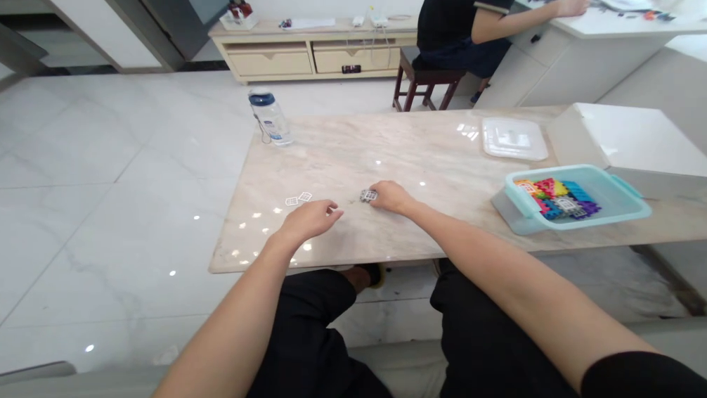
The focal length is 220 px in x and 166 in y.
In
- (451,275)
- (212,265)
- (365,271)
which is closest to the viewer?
(451,275)

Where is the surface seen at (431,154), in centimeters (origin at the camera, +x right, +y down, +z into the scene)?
(25.4, -19.4, 70.1)

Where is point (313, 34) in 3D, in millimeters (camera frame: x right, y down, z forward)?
(-261, -1427, 1361)

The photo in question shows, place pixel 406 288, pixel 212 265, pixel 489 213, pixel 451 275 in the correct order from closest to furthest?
pixel 451 275, pixel 212 265, pixel 489 213, pixel 406 288

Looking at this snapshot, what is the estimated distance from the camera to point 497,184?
2.042 ft

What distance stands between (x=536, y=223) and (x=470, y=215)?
142mm

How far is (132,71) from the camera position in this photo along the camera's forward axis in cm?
175.2

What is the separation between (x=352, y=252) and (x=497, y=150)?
23.97 inches

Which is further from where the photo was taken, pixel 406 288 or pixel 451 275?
pixel 406 288

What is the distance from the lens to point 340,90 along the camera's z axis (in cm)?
176.9

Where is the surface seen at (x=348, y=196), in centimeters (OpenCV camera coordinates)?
(-1.3, -1.0, 61.2)

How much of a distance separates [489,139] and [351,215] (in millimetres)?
577

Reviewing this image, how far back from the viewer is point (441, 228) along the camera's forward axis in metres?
0.35

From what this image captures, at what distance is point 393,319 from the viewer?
2.773ft

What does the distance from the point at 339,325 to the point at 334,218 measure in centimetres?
65.7

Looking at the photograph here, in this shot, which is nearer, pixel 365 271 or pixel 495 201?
pixel 495 201

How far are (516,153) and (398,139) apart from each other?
14.89 inches

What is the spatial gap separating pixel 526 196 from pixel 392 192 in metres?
0.28

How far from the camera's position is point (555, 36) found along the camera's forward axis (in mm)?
697

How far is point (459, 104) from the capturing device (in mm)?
1491

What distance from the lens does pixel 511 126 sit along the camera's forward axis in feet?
2.49

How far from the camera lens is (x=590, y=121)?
58.5cm

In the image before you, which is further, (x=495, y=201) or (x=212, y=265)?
(x=495, y=201)
